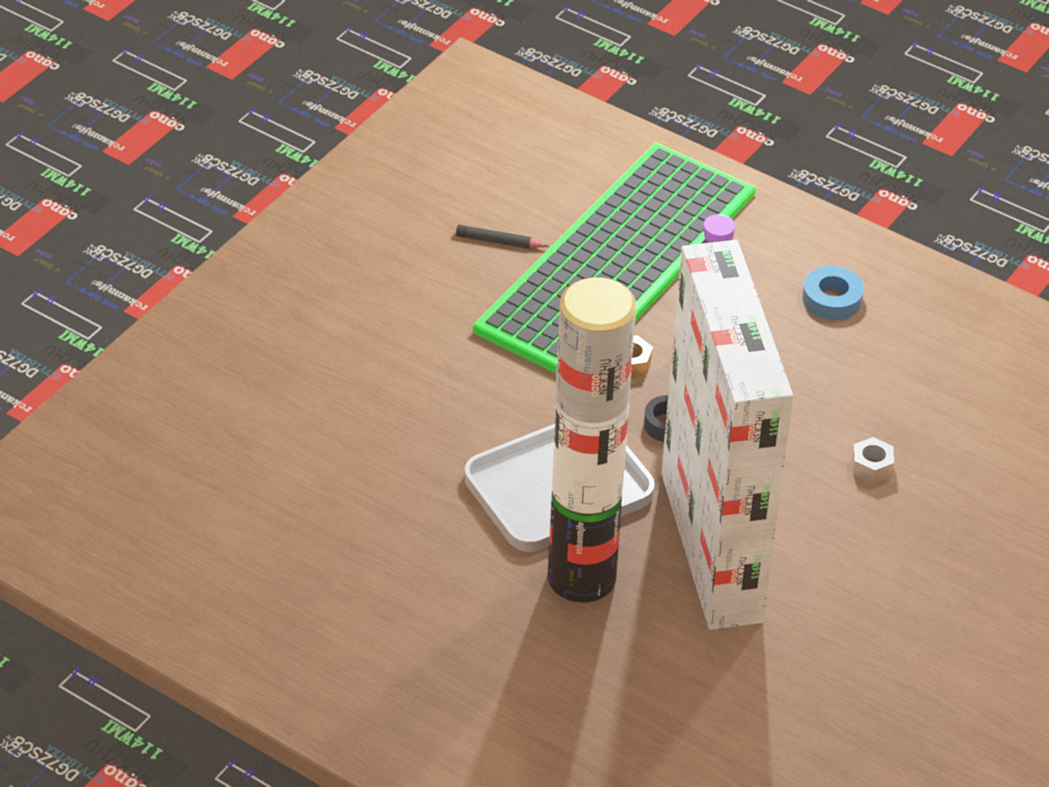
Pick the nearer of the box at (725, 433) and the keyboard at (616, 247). Comparing the box at (725, 433) with the keyboard at (616, 247), the nearer to the camera is the box.
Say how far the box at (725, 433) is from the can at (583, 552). Between the box at (725, 433) and the can at (583, 552), the distance is 0.7 feet.
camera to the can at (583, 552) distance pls Relative to the camera, the can at (583, 552) sits at a depth of 8.7 feet.
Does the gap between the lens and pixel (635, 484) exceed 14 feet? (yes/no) No
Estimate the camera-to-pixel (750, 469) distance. Pixel (750, 469) is at a depth of 8.4 feet.
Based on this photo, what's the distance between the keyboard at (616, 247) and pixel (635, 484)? The keyboard at (616, 247) and pixel (635, 484) sit about 1.1 feet from each other.
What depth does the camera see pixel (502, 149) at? Measured from the camera, pixel (502, 149) is 10.4 feet away.
